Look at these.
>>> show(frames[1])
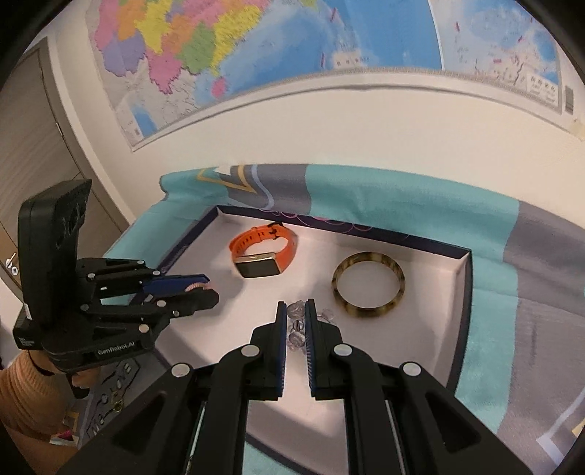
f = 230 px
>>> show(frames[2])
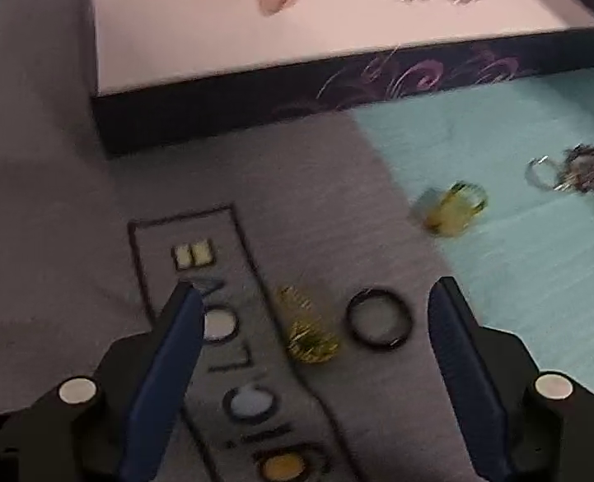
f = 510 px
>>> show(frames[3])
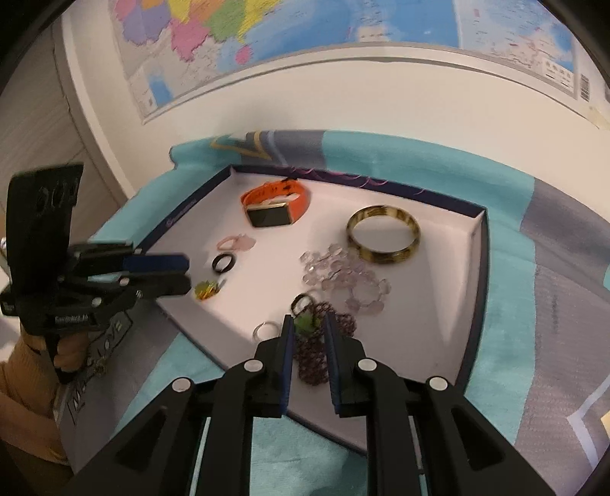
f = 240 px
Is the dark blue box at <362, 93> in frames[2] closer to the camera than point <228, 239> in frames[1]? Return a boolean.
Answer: True
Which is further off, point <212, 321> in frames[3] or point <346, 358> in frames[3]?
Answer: Point <212, 321> in frames[3].
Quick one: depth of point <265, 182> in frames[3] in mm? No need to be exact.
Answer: 244mm.
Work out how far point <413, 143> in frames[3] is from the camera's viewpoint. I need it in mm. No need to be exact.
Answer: 209mm.
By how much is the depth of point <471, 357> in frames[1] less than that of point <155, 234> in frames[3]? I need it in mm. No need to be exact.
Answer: 109mm.
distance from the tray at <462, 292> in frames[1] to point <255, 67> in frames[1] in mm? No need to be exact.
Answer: 311mm.
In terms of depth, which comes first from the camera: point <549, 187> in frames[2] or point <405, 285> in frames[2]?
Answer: Point <405, 285> in frames[2].
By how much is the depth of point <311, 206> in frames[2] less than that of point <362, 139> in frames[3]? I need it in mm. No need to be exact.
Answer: 52mm.
